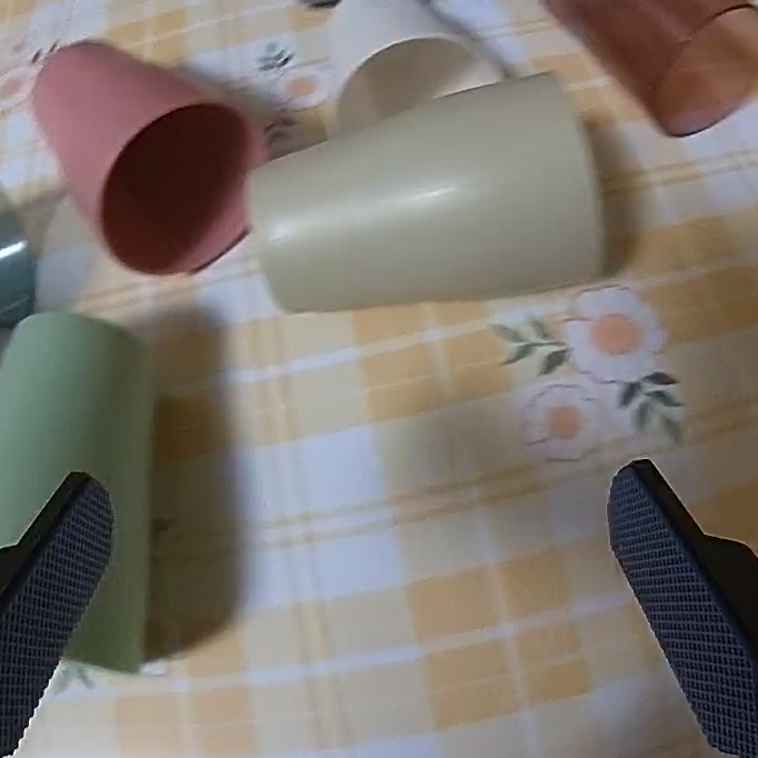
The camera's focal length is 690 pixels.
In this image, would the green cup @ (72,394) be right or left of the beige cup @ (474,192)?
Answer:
left
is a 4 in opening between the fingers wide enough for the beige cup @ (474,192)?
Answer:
yes
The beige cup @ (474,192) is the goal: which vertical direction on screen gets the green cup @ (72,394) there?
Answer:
up
